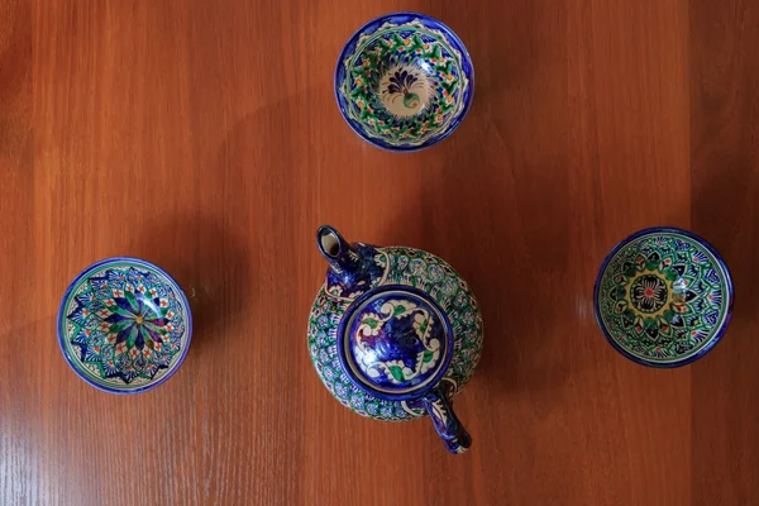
What is the direct line distance between the teapot lid at pixel (395, 342) and the ceramic bowl at pixel (663, 297)? A rough figure will do.
=> 28 centimetres
Could you tell me the width of the teapot lid? A rough figure will do.
=> 8 centimetres
Determine the physical width of the bowl rim at pixel (463, 58). A rough figure will do.
=> 12 centimetres
Hey, how wide's the ceramic bowl at pixel (663, 297)? A rough figure will do.
=> 12 centimetres
Need the ceramic teapot's length. A rough figure will do.
=> 18 centimetres
Say which is nearer to the lens: the ceramic bowl at pixel (663, 297) or the teapot lid.
=> the teapot lid
At what distance from the camera does the bowl rim at pixel (463, 58) appear? A rough figure will do.
=> 62 centimetres
